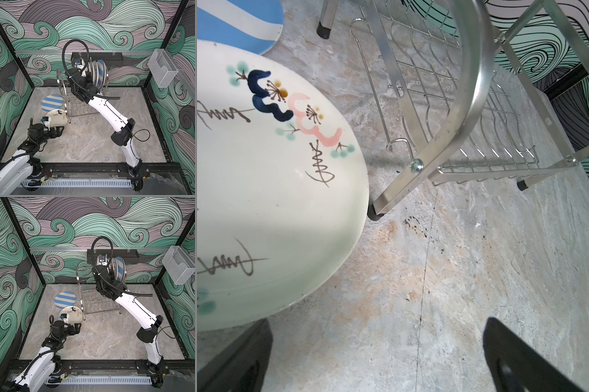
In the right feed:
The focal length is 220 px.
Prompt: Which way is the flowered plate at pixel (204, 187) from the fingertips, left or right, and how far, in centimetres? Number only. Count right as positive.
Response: -11.6

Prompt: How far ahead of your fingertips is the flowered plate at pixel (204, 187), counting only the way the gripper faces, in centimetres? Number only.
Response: 7.9

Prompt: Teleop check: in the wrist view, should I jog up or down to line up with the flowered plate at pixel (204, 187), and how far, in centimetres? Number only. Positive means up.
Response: 2.8

